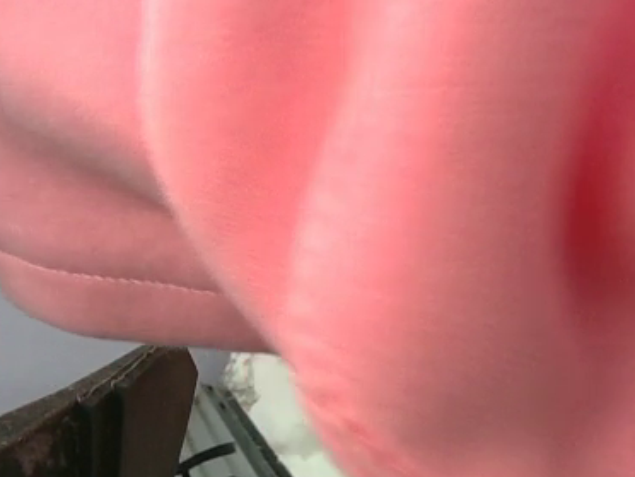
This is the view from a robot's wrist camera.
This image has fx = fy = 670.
Can you tell how far the spot at pixel (140, 397) is from the camera (m)? Number only. -> 0.126
Which is more close to camera, the spot at pixel (99, 351) or the spot at pixel (214, 474)? -> spot at pixel (214, 474)
the depth at the spot at pixel (200, 400) (m)? Number only. -> 0.664
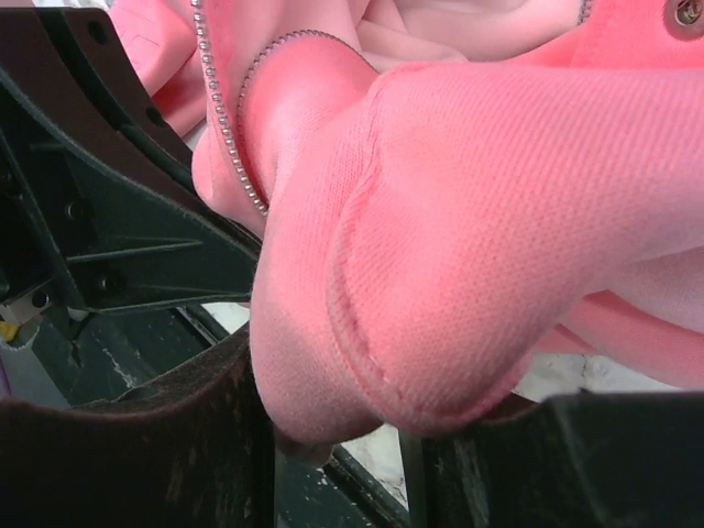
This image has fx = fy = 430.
Can you tell how far the spot at pixel (40, 72) is from the camera (m)? Number only. -> 0.128
Which is more close to camera, the spot at pixel (491, 433) or the spot at pixel (31, 285)? -> spot at pixel (491, 433)
the depth at the spot at pixel (230, 243) (m)? Number only. -> 0.149
